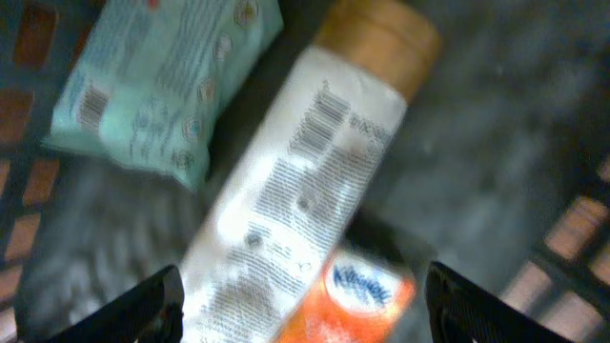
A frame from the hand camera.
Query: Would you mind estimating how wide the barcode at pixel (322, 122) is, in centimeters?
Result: 1.2 cm
